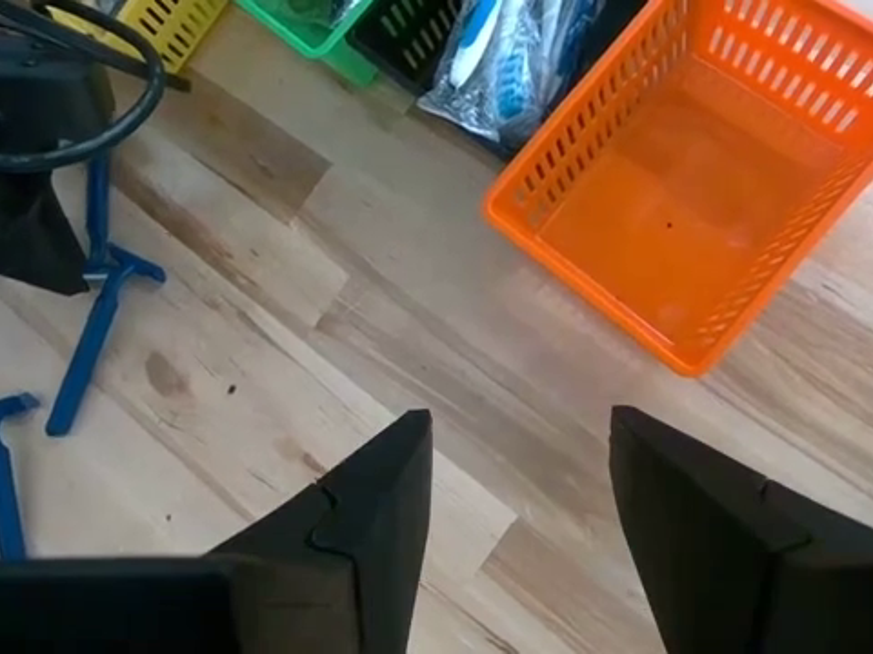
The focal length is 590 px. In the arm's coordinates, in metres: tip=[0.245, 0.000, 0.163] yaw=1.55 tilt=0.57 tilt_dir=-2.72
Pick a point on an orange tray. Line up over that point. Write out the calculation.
Orange tray: pixel (750, 102)
Going straight down, the gripper lands at: (596, 421)
Gap right in the image ≈ 0.078 m
Gap up in the image ≈ 0.152 m
Image right, in the arm's axes = (cos(yaw), sin(yaw)) = (cos(1.55), sin(1.55)) = (0.021, 1.000)
Image up, in the arm's axes = (-sin(yaw), cos(yaw)) = (-1.000, 0.021)
Move = gap right × image right + gap up × image up = 0.078 × (0.021, 1.000) + 0.152 × (-1.000, 0.021) = (-0.150, 0.081) m
Target = tip + move = (0.245, 0.000) + (-0.150, 0.081) = (0.095, 0.081) m
Length of the move = √((-0.150)² + 0.081²) = 0.170 m
Lined up before moving (within 0.02 m)? 0.170 ≥ 0.02, so no
